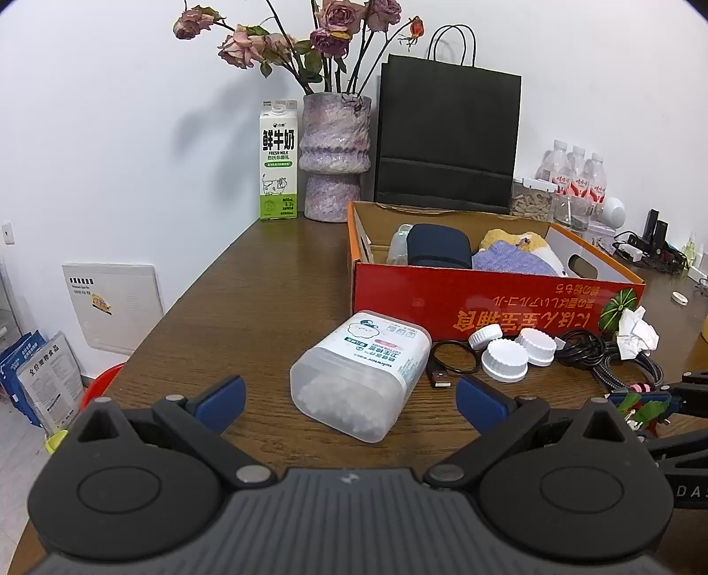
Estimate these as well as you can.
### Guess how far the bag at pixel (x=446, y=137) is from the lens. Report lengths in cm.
52.4 cm

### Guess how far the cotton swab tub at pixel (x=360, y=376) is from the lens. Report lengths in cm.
17.6 cm

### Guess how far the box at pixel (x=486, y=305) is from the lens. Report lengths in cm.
26.0 cm

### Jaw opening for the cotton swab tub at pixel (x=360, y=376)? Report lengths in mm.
64 mm

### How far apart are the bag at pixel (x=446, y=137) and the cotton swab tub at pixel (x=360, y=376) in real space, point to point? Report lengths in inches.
19.9 in

